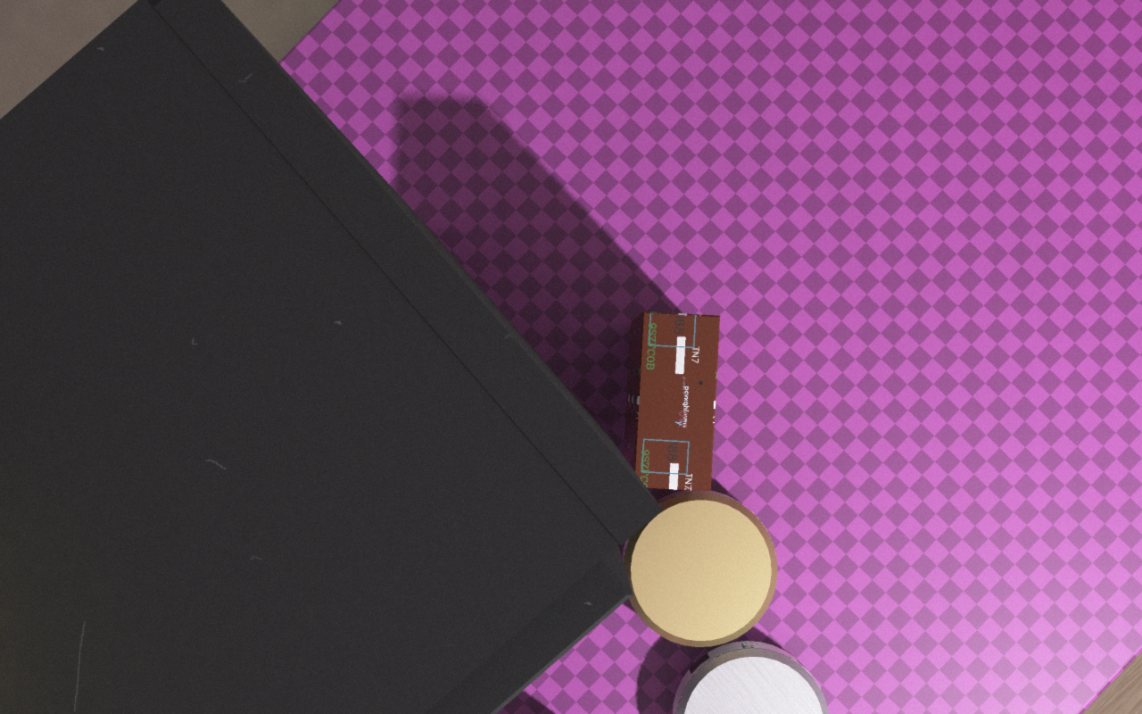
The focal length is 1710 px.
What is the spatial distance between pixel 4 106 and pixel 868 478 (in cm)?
80.0

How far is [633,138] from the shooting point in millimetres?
976

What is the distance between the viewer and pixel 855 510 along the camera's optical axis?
38.29 inches

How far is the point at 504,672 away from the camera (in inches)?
15.19

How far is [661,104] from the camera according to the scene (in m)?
0.98

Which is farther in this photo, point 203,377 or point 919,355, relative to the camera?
point 919,355

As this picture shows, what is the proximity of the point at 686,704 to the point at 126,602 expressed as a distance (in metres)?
0.60

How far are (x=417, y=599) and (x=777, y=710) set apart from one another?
599 millimetres

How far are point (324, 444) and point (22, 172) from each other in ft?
0.29

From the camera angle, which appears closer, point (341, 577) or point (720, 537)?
point (341, 577)

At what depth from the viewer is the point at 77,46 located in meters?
1.41

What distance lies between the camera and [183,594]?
0.37m

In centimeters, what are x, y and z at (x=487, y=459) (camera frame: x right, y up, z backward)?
(-1.8, -2.2, -37.3)

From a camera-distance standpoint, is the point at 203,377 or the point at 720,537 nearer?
the point at 203,377

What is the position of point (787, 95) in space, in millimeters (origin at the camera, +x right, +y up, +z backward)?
(123, 149, -976)

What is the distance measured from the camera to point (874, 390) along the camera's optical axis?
3.194 ft

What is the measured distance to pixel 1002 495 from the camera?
97.3cm
